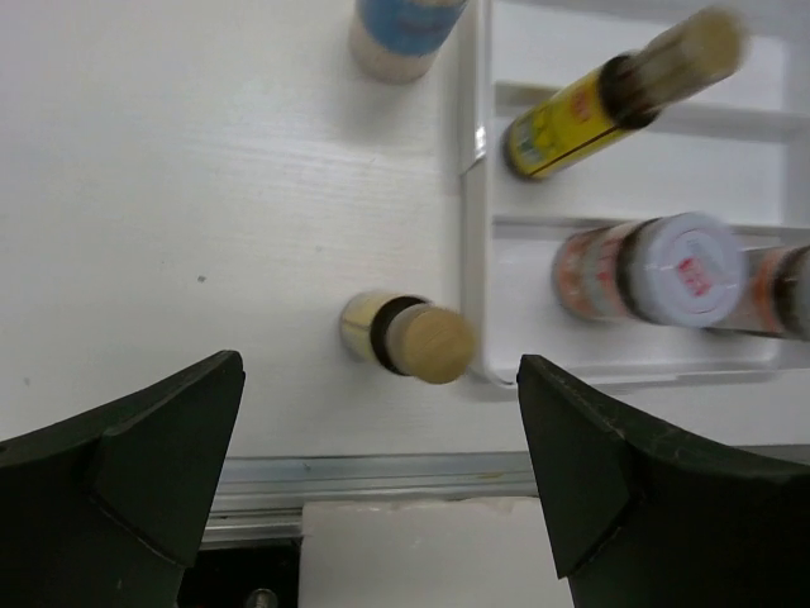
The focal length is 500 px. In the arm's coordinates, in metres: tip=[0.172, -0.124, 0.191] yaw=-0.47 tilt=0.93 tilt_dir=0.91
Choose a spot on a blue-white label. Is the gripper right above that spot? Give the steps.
Blue-white label: at (411, 28)
Going straight down, the gripper lands at: (321, 339)
Gap right in the image ≈ 0.038 m
Gap up in the image ≈ 0.165 m
Image right, in the arm's axes = (cos(yaw), sin(yaw)) = (cos(-0.47), sin(-0.47)) = (0.892, -0.453)
Image up, in the arm's axes = (-sin(yaw), cos(yaw)) = (0.453, 0.892)
Move = gap right × image right + gap up × image up = 0.038 × (0.892, -0.453) + 0.165 × (0.453, 0.892) = (0.109, 0.130) m
New position = tip + move = (0.172, -0.124) + (0.109, 0.130) = (0.281, 0.006) m
Distance to move = √(0.109² + 0.130²) = 0.170 m
Lined up (within 0.02 m)? 0.170 ≥ 0.02, so no
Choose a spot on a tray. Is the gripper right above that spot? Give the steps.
Tray: at (724, 155)
Going straight down, the gripper lands at: (321, 339)
Gap right in the image ≈ 0.297 m
Gap up in the image ≈ 0.137 m
Image right, in the arm's axes = (cos(yaw), sin(yaw)) = (cos(-0.47), sin(-0.47)) = (0.892, -0.453)
Image up, in the arm's axes = (-sin(yaw), cos(yaw)) = (0.453, 0.892)
Move = gap right × image right + gap up × image up = 0.297 × (0.892, -0.453) + 0.137 × (0.453, 0.892) = (0.327, -0.012) m
New position = tip + move = (0.172, -0.124) + (0.327, -0.012) = (0.499, -0.136) m
Distance to move = √(0.327² + (-0.012)²) = 0.327 m
Lined up (within 0.02 m)? 0.327 ≥ 0.02, so no
